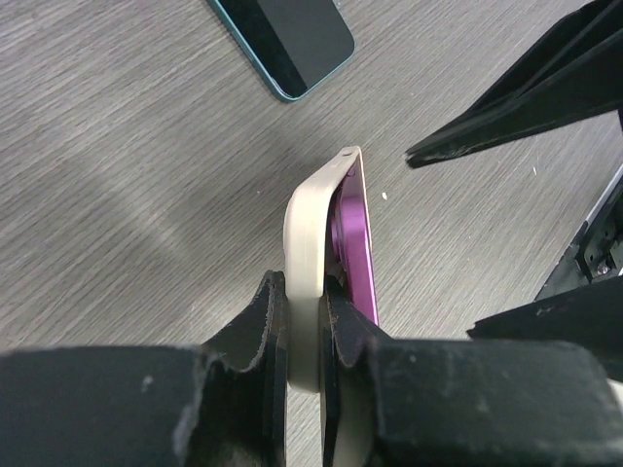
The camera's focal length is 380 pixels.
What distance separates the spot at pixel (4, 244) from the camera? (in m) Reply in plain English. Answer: 0.171 meters.
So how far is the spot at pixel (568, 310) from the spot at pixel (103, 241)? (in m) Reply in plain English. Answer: Around 0.212 meters, point to point.
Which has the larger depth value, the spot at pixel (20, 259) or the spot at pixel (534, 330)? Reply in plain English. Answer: The spot at pixel (20, 259) is further away.
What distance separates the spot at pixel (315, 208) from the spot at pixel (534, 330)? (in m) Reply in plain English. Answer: Approximately 0.107 meters.
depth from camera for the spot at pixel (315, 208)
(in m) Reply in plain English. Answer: Depth: 0.109 meters.
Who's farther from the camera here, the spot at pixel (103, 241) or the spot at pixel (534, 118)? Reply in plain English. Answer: My answer is the spot at pixel (103, 241).
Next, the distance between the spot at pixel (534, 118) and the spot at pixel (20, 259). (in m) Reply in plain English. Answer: Roughly 0.212 meters.
